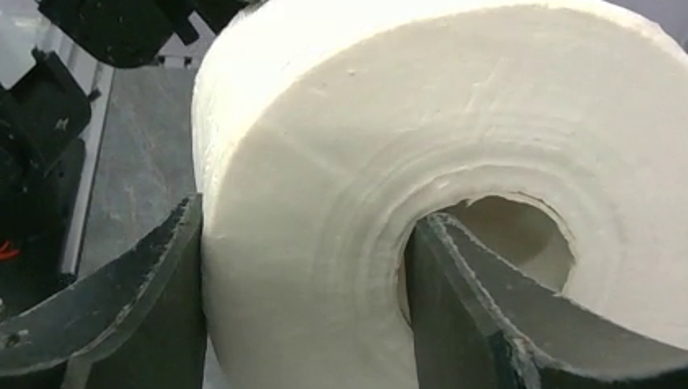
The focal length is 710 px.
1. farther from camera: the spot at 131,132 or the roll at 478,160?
It would be the spot at 131,132.
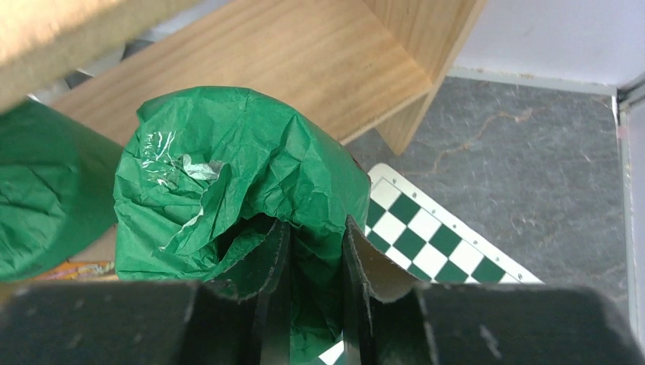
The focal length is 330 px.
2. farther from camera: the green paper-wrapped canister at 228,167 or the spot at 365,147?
It would be the spot at 365,147.
